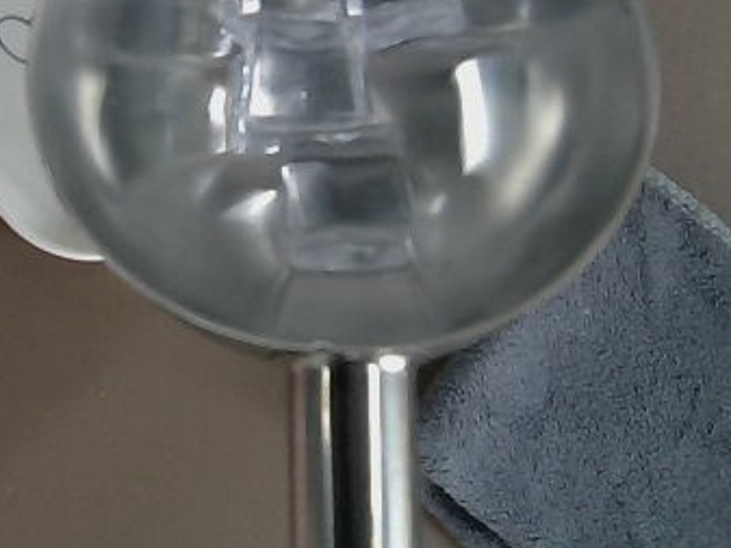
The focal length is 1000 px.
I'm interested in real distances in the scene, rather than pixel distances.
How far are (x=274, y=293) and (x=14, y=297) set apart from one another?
0.193m

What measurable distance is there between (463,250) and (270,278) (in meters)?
0.028

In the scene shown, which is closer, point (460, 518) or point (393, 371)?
point (393, 371)

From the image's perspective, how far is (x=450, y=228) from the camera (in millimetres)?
147

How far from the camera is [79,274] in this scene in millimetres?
309

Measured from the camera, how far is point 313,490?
0.373 feet

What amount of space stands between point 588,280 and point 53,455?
174 millimetres

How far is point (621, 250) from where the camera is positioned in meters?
0.326

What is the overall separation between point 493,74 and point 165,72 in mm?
50

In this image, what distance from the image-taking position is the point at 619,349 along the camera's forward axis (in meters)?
0.324

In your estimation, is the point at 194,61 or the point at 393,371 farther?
the point at 194,61

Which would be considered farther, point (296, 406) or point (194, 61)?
point (194, 61)

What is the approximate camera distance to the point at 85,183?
0.462 ft

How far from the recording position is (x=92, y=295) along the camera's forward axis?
0.309 m

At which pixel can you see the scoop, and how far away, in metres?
(437, 172), 0.148 metres

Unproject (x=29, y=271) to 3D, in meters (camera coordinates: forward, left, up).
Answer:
(0.307, 0.105, 0.000)

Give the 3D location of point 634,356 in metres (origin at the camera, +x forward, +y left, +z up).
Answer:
(0.325, -0.083, -0.025)

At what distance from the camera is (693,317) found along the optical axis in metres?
0.331
